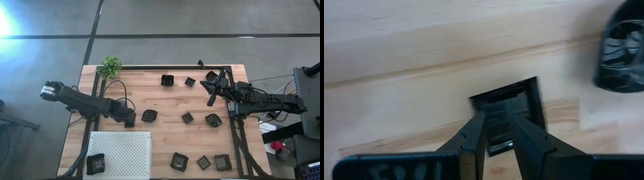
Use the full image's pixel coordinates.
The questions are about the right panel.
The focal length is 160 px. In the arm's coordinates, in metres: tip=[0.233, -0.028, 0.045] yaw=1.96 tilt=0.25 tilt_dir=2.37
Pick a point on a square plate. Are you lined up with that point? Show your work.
Square plate: pixel (510, 111)
Spot straight below the gripper: (486, 101)
Error right in the picture ≈ 0.023 m
Error up in the picture ≈ -0.010 m
Picture right, in the arm's axes = (cos(yaw), sin(yaw)) = (cos(1.96), sin(1.96)) = (-0.379, 0.925)
Picture up, in the arm's axes = (-sin(yaw), cos(yaw)) = (-0.925, -0.379)
Move = error right * picture right + error up * picture up = 0.023 * (-0.379, 0.925) + (-0.010) * (-0.925, -0.379) = (0.001, 0.025) m
Goal = tip + move = (0.233, -0.028) + (0.001, 0.025) = (0.234, -0.003) m
Distance to move = sqrt(0.001^2 + 0.025^2) = 0.025 m
Lined up (within 0.02 m)? 0.025 >= 0.02, so no
